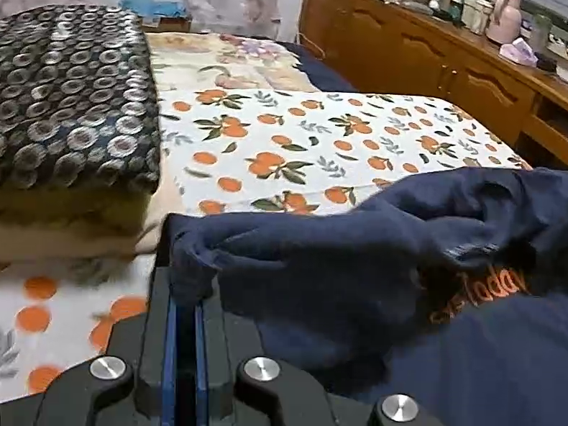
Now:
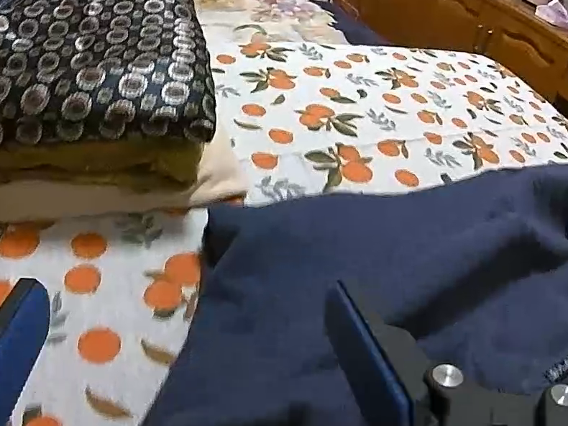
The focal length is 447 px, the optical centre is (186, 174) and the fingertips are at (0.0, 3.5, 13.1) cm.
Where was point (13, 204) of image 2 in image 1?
out of view
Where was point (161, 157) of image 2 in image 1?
[108, 206]
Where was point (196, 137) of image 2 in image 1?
[142, 188]
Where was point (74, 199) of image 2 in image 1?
[27, 243]
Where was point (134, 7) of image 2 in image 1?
[90, 57]
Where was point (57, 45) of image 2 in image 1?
[16, 93]
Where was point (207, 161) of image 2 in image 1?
[154, 210]
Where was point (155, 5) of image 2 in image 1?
[111, 56]
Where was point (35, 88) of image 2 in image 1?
out of view
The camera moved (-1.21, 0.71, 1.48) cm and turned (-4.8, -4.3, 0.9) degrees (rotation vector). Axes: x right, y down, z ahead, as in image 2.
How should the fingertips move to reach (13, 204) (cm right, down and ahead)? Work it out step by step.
Same point in image 1: out of view, so can't triangulate
Depth by eye ≈ 25.4 cm
Right of the camera ≈ -10.4 cm
Down from the camera ≈ 1.8 cm
From the fingertips = (right, down, depth) - fingertips = (-10.4, 1.8, 25.4) - (0.0, 3.5, 13.1) = (-10.4, -1.7, 12.3) cm
Between the fingers? no
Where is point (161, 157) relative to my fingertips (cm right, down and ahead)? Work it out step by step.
Same point in image 1: (108, 206)
Lens distortion: too large to triangulate
Depth by eye ≈ 25.4 cm
Right of the camera = (x - centre x) * depth / focal length = (161 - 186) * 25.4 / 447 = -1.4 cm
Down from the camera = (y - centre y) * depth / focal length = (157 - 174) * 25.4 / 447 = -1.0 cm
From the fingertips = (right, down, depth) - fingertips = (-1.4, -1.0, 25.4) - (0.0, 3.5, 13.1) = (-1.4, -4.5, 12.3) cm
Between the fingers? no
